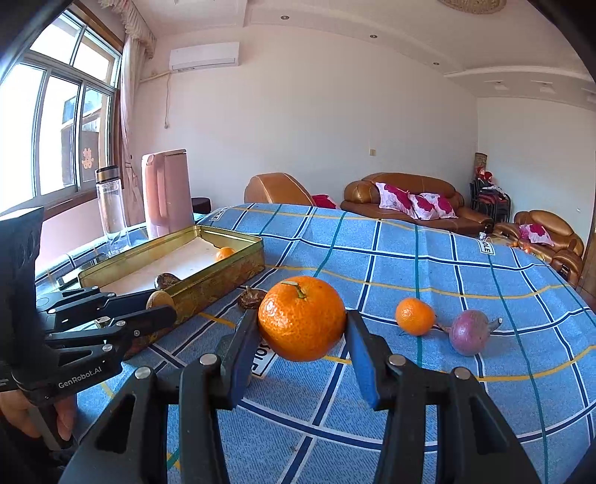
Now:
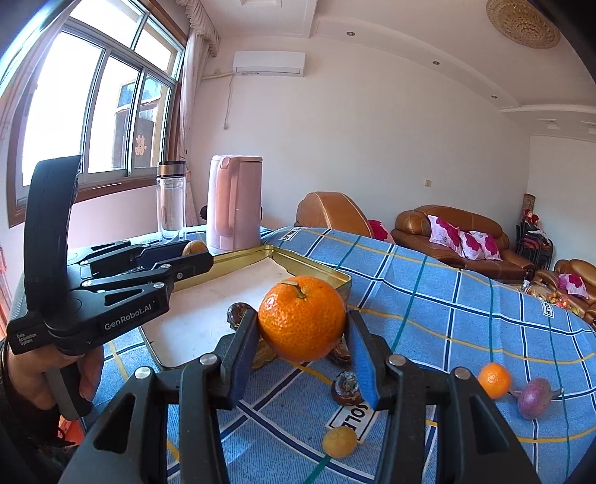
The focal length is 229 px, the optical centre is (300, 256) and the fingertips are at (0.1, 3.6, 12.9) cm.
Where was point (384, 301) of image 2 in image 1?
[300, 257]
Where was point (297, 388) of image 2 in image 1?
[209, 335]
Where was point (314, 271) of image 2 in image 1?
[237, 241]
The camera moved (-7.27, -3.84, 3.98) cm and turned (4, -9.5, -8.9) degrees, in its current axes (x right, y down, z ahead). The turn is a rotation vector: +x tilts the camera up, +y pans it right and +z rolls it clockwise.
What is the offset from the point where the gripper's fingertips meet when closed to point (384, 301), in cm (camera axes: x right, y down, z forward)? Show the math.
Match in image 1: (300, 257)
Lens distortion: too large to triangulate
Estimated depth ≈ 34.9 cm
Right of the camera ≈ 13.5 cm
Down from the camera ≈ 7.3 cm
From the fingertips = (right, down, depth) - fingertips = (13.5, 7.3, 34.9) - (0.1, 3.6, 12.9) = (13.4, 3.7, 22.0) cm
Between the fingers? no
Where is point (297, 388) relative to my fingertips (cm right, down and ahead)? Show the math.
Match in image 1: (209, 335)
Lens distortion: too large to triangulate
Estimated depth ≈ 19.5 cm
Right of the camera ≈ -0.4 cm
Down from the camera ≈ 12.8 cm
From the fingertips = (right, down, depth) - fingertips = (-0.4, 12.8, 19.5) - (0.1, 3.6, 12.9) = (-0.5, 9.2, 6.6) cm
Between the fingers? no
